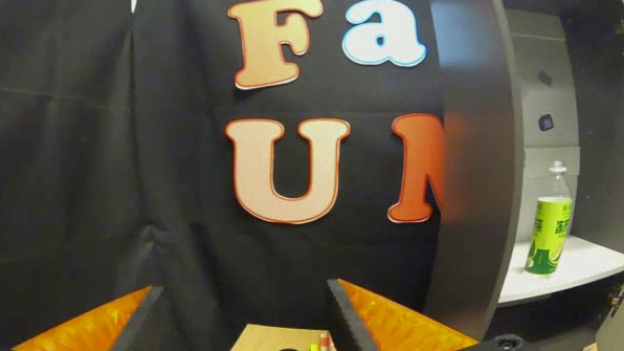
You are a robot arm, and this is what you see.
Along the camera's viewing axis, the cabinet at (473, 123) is 0.54 meters out.
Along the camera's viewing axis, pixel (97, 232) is 0.70 meters out.
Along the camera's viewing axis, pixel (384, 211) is 0.87 meters out.
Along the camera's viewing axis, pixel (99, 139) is 0.73 meters out.
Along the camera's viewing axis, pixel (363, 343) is 0.10 meters out.
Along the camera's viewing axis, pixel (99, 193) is 0.72 meters out.
